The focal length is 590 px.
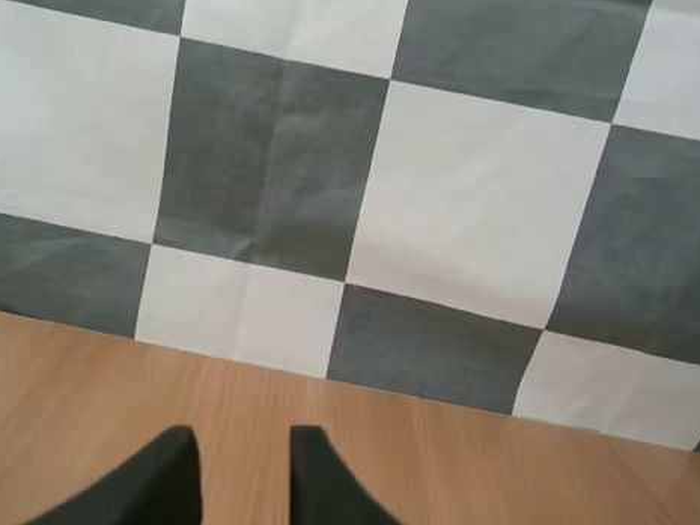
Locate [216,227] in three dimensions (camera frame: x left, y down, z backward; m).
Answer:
(0.104, -0.027, -0.450)

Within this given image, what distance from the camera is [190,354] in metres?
0.45

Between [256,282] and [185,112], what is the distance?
13.9cm

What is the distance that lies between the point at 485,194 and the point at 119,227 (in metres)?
0.28

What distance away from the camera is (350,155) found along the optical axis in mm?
436

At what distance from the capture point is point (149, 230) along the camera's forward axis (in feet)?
1.47

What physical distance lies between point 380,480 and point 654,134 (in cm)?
29.7

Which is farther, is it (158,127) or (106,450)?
(158,127)

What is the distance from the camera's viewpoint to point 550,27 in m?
0.41

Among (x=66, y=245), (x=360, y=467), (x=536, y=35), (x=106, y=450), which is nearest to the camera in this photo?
(x=106, y=450)

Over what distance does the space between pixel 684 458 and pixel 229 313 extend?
1.252ft

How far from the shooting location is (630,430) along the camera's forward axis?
1.579 feet

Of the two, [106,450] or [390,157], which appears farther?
[390,157]

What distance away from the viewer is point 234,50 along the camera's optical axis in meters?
0.42

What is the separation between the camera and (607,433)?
0.48 metres

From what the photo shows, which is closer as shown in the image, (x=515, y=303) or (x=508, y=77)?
(x=508, y=77)

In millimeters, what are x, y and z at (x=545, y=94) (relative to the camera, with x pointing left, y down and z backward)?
(-134, -116, -417)

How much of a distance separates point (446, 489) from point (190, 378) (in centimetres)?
19.5

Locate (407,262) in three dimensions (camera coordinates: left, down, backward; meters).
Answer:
(-0.043, 0.000, -0.450)

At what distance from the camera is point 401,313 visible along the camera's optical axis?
459mm

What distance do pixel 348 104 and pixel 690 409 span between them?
0.36 meters

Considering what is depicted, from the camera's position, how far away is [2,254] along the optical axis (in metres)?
0.44

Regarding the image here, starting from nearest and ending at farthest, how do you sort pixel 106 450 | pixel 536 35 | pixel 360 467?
pixel 106 450, pixel 360 467, pixel 536 35
